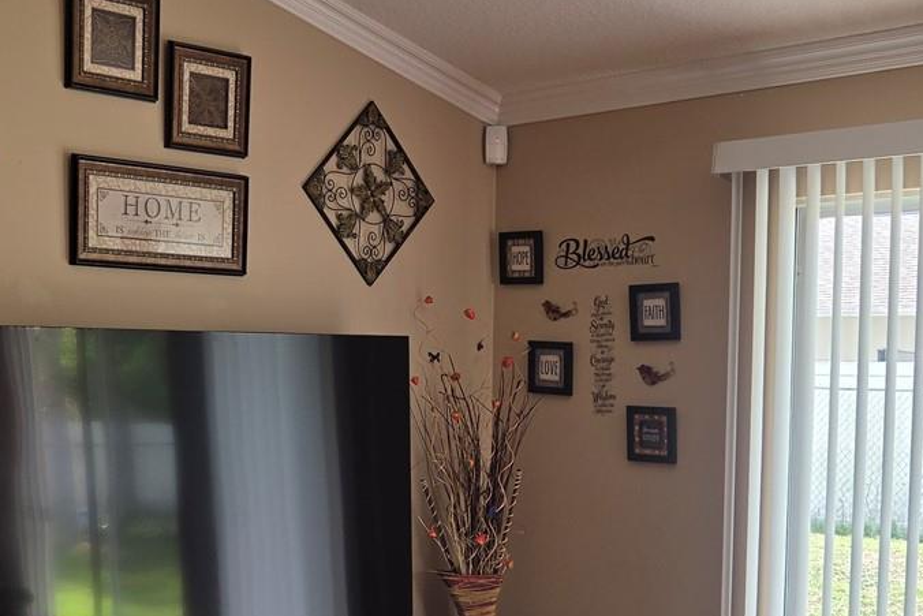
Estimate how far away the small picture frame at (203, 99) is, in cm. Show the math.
Edges: (206, 46), (206, 154)
Physical size ≈ 30.2 cm
Apparent size = 154 − 46 = 108 px
Focal length ≈ 1450 px
Distance from the camera = focal length × physical size / apparent size = 1450 × 30.2 / 108 = 405.5 cm
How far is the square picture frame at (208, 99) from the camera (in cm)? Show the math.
Edges: (208, 47), (208, 154)
Physical size ≈ 30.2 cm
Apparent size = 154 − 47 = 107 px
Distance from the camera = focal length × physical size / apparent size = 1450 × 30.2 / 107 = 409.3 cm
